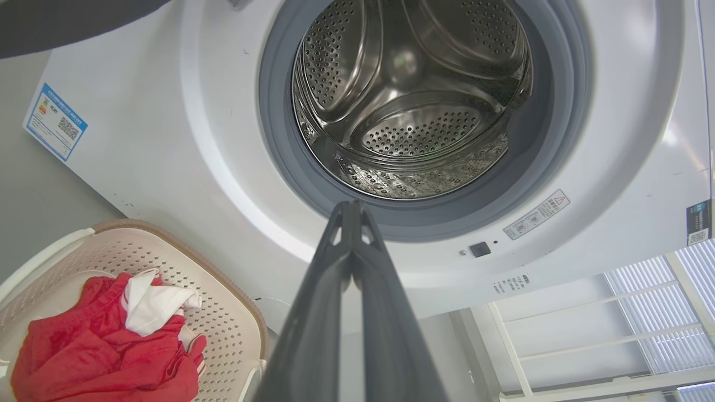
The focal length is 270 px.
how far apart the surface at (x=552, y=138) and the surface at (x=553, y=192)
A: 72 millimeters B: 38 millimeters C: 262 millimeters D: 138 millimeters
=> A
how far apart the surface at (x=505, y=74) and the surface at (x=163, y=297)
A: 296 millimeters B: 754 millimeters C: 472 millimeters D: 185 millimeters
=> B
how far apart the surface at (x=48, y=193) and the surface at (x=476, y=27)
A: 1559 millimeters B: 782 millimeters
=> B
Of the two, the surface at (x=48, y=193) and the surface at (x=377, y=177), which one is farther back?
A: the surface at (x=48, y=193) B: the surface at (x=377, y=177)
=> B
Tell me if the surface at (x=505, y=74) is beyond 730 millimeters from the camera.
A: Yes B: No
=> B
